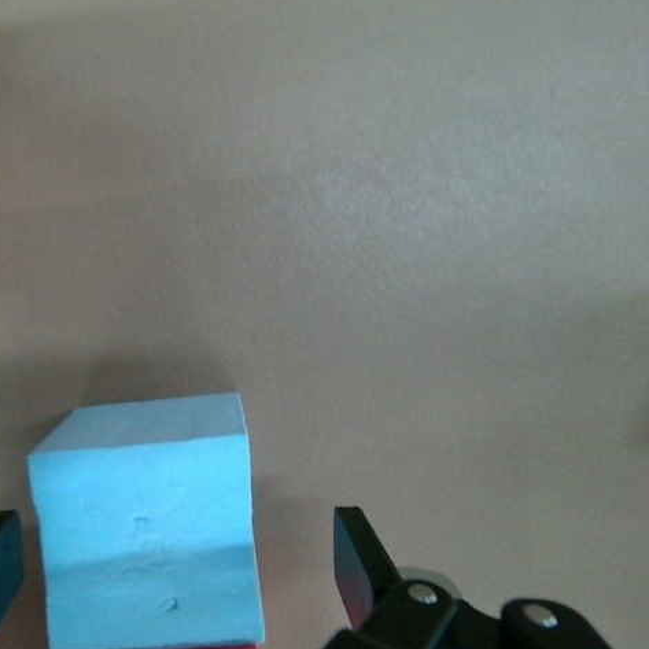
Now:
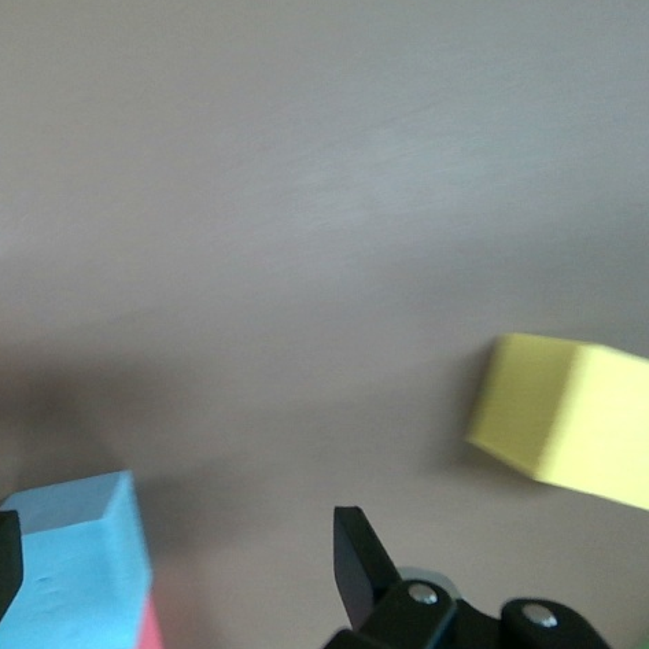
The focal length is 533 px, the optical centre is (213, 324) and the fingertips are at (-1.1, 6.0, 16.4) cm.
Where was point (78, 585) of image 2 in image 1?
[194, 532]
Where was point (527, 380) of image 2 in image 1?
out of view
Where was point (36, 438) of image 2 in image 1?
[119, 333]
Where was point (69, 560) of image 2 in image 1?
[183, 492]
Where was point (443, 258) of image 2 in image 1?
out of view
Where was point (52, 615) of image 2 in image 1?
[149, 576]
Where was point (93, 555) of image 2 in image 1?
[221, 486]
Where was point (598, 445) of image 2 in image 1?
out of view
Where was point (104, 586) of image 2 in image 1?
[232, 538]
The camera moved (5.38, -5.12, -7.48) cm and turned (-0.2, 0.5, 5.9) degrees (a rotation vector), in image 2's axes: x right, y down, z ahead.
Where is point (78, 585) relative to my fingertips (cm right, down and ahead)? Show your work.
In image 1: (194, 532)
Lens distortion: small
Without the rotation = (194, 532) rotated by (0.2, -0.5, -5.9) degrees = (211, 531)
Parallax in x = 211 - 78 = 133 px
Pixels from centre = 211 - 213 = -2 px
Depth = (focal length · move right - pixels from centre · move ahead) / parallax = (533 · 5.38 - (-2) · (-7.48)) / 133 = (2867.54 - 14.96) / 133 = 2852.58 / 133 = 21.4 cm
Right of the camera = (x - centre x) · depth / focal length = (78 - 213) · 21.4 / 533 = -5.4 cm
Down from the camera = (y - centre y) · depth / focal length = (585 - 324) · 21.4 / 533 = 10.5 cm
Offset = (right, down, depth) - fingertips = (-5.4, 10.5, 21.4) - (-1.1, 6.0, 16.4) = (-4.3, 4.5, 5.0) cm
Between the fingers? no
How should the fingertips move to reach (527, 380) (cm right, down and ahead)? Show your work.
In image 1: out of view, so can't triangulate
Depth by eye ≈ 25.4 cm
Right of the camera ≈ 15.2 cm
Down from the camera ≈ 2.7 cm
Offset = (right, down, depth) - fingertips = (15.2, 2.7, 25.4) - (-1.1, 6.0, 16.4) = (16.3, -3.3, 9.0) cm
Between the fingers? no
